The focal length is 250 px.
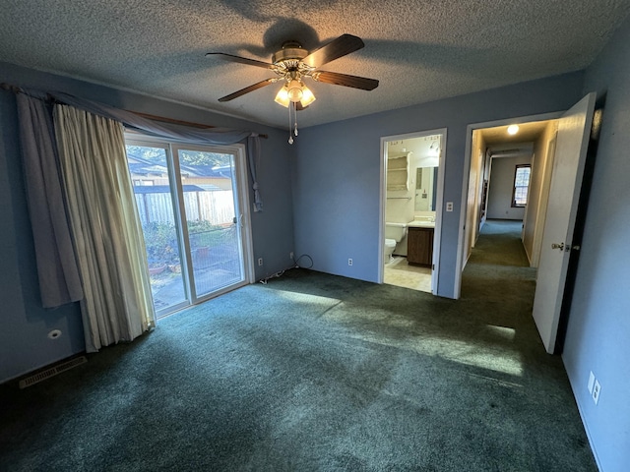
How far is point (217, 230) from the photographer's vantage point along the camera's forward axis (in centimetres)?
344

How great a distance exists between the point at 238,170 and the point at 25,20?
225cm

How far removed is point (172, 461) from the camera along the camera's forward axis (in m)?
1.37

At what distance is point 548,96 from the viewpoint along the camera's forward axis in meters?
2.39

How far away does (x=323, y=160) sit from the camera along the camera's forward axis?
3988 mm

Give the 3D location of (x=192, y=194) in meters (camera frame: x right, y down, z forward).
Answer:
(-1.49, -0.51, 3.11)

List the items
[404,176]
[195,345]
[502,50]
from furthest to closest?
[404,176] > [195,345] > [502,50]

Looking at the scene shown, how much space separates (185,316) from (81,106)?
2203 millimetres

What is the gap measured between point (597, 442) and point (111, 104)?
4.19m

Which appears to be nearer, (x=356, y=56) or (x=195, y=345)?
(x=356, y=56)

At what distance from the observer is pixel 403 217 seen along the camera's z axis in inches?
191

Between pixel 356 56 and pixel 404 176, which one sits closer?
pixel 356 56

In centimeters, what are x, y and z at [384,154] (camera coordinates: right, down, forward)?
(94, -111, 347)

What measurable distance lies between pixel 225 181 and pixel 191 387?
2.49 m

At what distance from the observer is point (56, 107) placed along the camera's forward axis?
6.53 ft

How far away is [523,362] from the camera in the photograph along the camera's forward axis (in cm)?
204

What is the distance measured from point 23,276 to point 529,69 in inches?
177

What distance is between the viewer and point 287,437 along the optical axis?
1.49 meters

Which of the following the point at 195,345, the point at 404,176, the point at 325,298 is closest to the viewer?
the point at 195,345

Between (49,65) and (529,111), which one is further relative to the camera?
(529,111)

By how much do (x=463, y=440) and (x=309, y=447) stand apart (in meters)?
0.86

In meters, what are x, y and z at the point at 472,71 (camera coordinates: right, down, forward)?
(1.37, -1.43, 2.21)

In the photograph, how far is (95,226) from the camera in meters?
2.21
